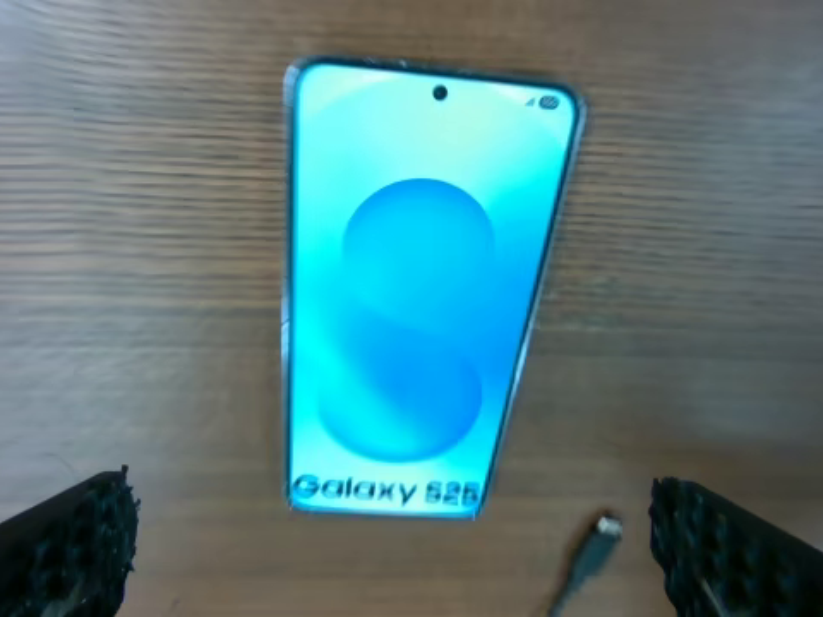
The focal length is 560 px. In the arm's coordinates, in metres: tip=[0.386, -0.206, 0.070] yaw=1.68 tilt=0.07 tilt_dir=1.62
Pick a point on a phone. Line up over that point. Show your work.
Phone: at (412, 293)
Spot straight below the gripper: (383, 316)
Error right in the image ≈ 0.008 m
Error up in the image ≈ 0.007 m
Image right, in the arm's axes = (cos(yaw), sin(yaw)) = (cos(1.68), sin(1.68)) = (-0.109, 0.994)
Image up, in the arm's axes = (-sin(yaw), cos(yaw)) = (-0.994, -0.109)
Move = error right × image right + error up × image up = 0.008 × (-0.109, 0.994) + 0.007 × (-0.994, -0.109) = (-0.008, 0.007) m
New position = tip + move = (0.386, -0.206) + (-0.008, 0.007) = (0.378, -0.199) m
Distance to move = √((-0.008)² + 0.007²) = 0.011 m
Lined up to begin with (within 0.02 m)? 0.011 < 0.02, so yes
